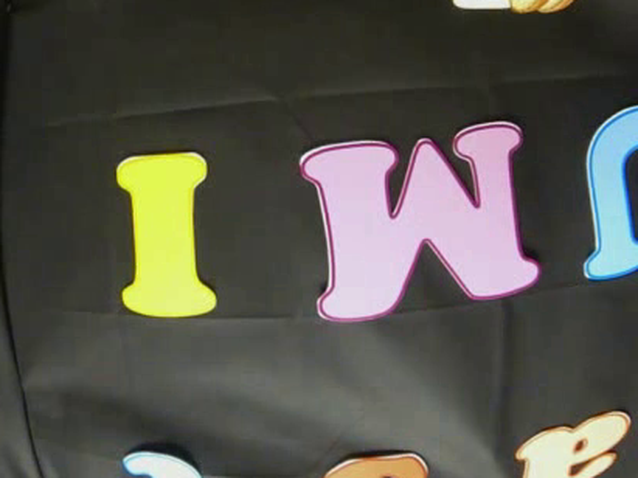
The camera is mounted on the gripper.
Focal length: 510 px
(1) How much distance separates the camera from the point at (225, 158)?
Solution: About 31.5 inches
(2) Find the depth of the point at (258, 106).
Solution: About 30.5 inches
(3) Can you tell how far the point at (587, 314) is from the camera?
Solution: About 29.7 inches
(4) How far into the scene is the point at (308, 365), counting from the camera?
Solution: About 32.9 inches
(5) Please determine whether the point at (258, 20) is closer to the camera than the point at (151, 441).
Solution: Yes
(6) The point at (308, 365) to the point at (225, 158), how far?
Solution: About 16.6 inches
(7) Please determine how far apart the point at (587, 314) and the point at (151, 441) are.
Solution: About 34.3 inches
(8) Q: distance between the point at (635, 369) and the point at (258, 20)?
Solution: About 39.2 inches
